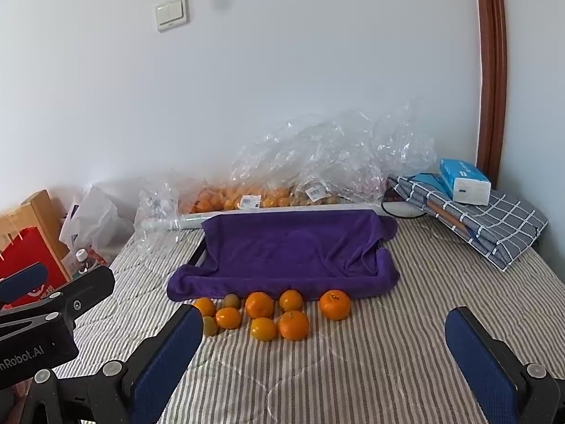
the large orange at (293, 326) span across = 41 mm
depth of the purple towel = 517 mm
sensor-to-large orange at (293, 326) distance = 350 mm
